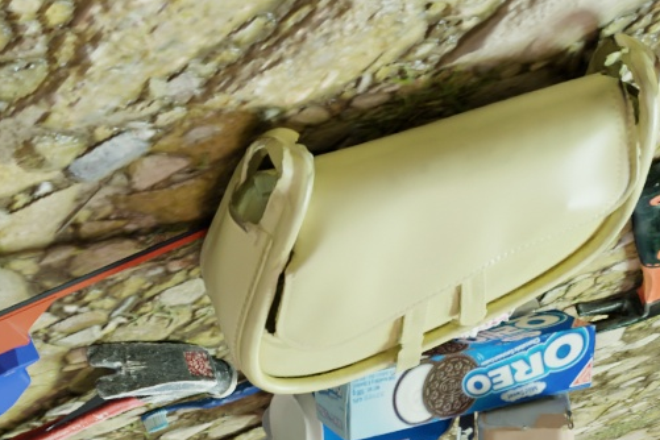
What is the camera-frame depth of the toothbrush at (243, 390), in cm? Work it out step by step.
Edge pixels: (143, 425), (250, 384)
Actual span across the line of sight ≈ 9.1 cm
Apparent span = √((250 − 143)² + (425 − 384)²) = 115 px
Focal length ≈ 1210 px
Depth = focal length × actual span ÷ apparent span = 1210 × 9.1 ÷ 115 = 95.7 cm
